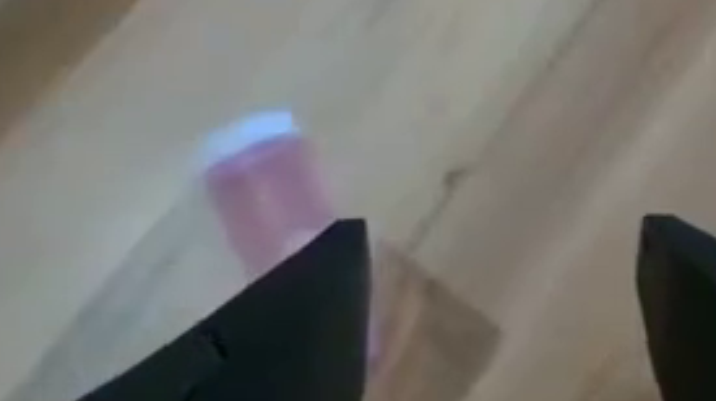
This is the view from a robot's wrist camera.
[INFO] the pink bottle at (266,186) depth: 0.220 metres.
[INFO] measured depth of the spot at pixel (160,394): 0.066 metres.
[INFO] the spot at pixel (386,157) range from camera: 0.222 metres.
